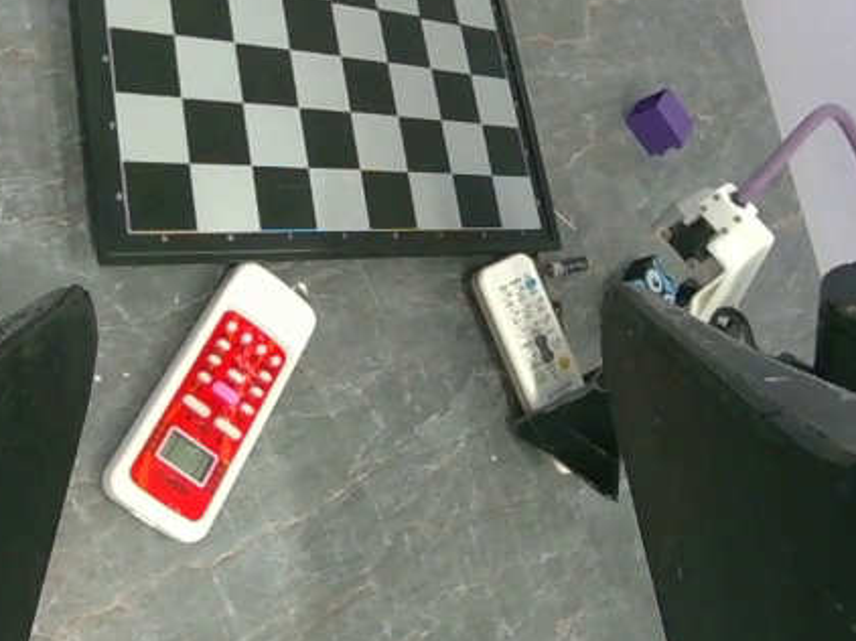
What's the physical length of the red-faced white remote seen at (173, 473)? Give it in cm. The physical length of the red-faced white remote seen at (173, 473) comes to roughly 13.2 cm.
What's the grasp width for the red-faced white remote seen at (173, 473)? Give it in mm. Edge to edge, the red-faced white remote seen at (173, 473) spans 54 mm.
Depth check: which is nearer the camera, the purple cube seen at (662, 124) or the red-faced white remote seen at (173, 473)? Of the purple cube seen at (662, 124) and the red-faced white remote seen at (173, 473), the camera is closer to the red-faced white remote.
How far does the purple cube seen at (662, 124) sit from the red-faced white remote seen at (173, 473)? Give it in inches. From the red-faced white remote seen at (173, 473) to the purple cube seen at (662, 124) it is 18.8 in.
